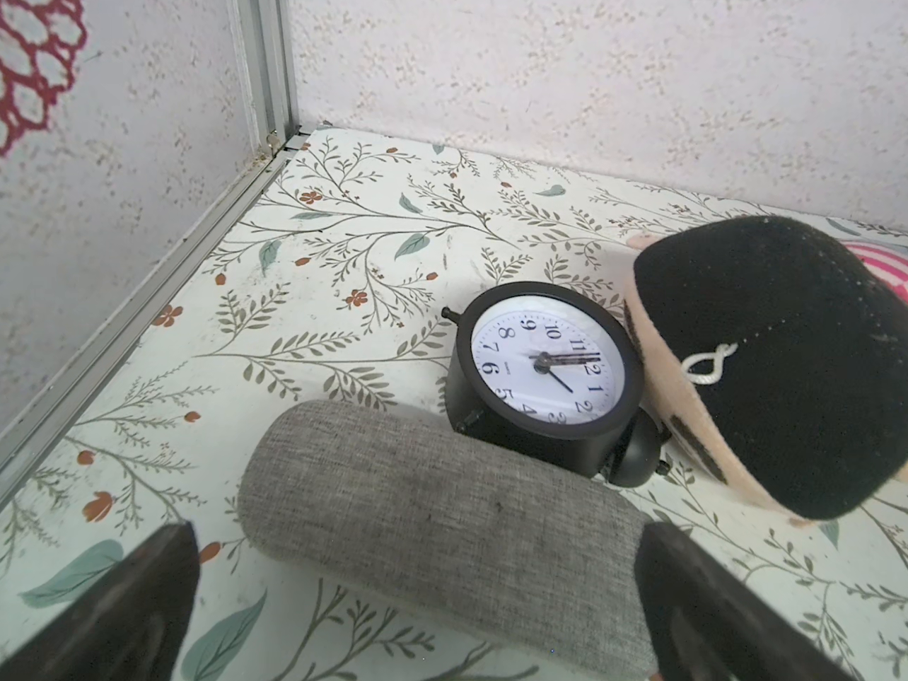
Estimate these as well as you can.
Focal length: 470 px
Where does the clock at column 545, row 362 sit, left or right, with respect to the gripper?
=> Should be right.
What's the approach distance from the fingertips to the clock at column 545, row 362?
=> Estimated 11.7 centimeters.
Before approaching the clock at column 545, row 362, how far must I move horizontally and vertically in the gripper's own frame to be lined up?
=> It's 5.4 centimeters right and 4.4 centimeters down.
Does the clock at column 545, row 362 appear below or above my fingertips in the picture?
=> The clock at column 545, row 362 appears above the fingertips in the picture.
